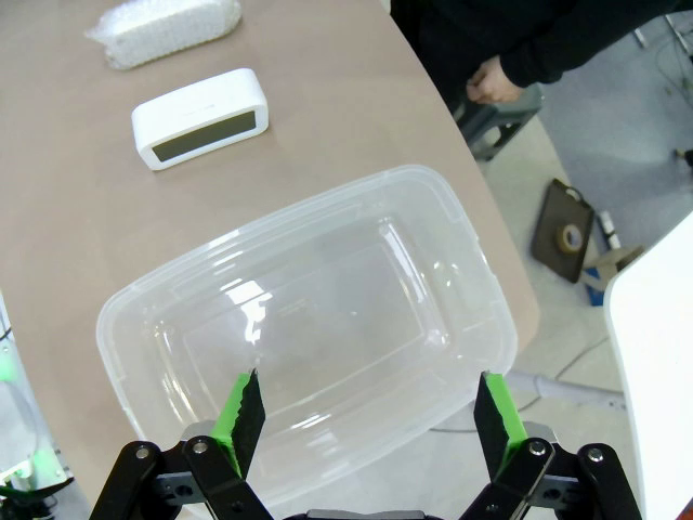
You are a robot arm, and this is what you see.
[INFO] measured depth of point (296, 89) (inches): 16.8
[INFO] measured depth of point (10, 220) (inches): 13.5
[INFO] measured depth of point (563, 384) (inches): 32.3
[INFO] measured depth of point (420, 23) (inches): 24.0
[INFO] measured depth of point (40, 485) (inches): 16.3
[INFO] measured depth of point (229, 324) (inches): 15.0
